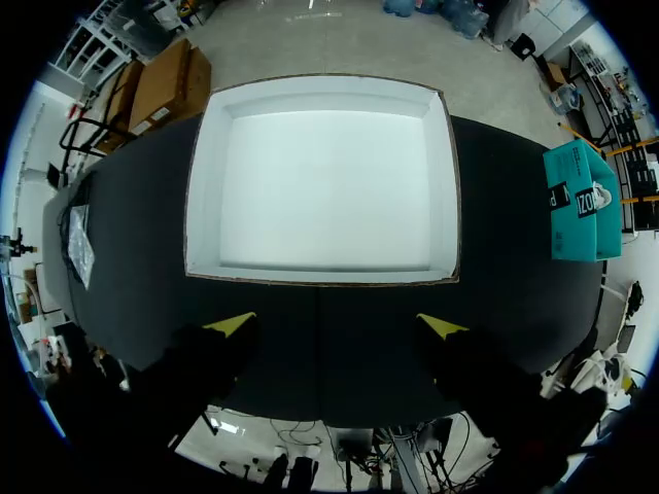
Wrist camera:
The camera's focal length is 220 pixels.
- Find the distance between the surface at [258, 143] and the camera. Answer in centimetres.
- It's roughly 34.5 centimetres from the lens.
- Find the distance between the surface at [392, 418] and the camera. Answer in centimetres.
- It's roughly 36.2 centimetres from the lens.
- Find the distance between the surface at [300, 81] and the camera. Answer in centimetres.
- It's roughly 26.1 centimetres from the lens.
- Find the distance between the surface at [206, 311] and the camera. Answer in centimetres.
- It's roughly 35.9 centimetres from the lens.
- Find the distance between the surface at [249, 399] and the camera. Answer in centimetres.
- It's roughly 36.4 centimetres from the lens.
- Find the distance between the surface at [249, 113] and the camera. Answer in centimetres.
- It's roughly 33.5 centimetres from the lens.
